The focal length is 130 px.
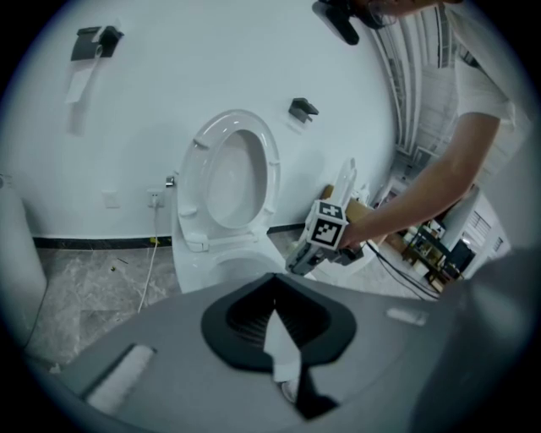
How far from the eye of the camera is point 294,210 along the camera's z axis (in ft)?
4.394

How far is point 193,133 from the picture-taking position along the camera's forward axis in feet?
1.639

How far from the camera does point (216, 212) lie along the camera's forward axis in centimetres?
43.2

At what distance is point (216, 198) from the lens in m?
0.415

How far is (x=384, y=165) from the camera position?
2748mm

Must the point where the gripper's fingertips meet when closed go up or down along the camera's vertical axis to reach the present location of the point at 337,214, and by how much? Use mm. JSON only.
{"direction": "up", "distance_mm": 50}

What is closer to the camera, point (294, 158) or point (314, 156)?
point (294, 158)

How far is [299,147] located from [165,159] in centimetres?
88.3

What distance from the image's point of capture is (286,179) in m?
1.022

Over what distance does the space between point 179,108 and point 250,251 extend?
703mm

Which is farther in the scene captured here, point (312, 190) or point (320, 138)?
point (312, 190)

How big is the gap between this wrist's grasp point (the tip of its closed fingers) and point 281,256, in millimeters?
420

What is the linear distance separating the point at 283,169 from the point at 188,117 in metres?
0.701

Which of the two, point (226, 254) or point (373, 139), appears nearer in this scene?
point (226, 254)

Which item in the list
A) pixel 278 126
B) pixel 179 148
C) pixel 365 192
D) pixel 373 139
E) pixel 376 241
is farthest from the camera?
pixel 365 192

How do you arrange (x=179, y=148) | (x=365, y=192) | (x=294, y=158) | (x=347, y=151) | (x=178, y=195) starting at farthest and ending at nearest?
1. (x=365, y=192)
2. (x=347, y=151)
3. (x=294, y=158)
4. (x=179, y=148)
5. (x=178, y=195)

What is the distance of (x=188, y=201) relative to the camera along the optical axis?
1.022 ft

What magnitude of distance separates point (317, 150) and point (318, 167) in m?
0.172

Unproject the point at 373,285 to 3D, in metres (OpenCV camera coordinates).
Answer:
(1.225, 0.865, 1.142)

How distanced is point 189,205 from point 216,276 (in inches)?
12.30

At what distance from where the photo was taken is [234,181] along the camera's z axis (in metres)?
0.436

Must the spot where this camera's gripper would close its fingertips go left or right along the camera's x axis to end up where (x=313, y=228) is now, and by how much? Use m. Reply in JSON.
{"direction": "right", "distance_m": 0.081}

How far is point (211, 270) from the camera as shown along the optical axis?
1.221 ft

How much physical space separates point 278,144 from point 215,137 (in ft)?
1.947

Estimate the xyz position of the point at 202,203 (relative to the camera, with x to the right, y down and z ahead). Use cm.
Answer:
(-19.2, -2.7, 33.7)

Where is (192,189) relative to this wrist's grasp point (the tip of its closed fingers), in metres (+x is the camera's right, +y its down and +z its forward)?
(-0.217, -0.117, 0.198)

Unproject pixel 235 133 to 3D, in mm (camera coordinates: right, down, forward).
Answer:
(-106, -244, 346)
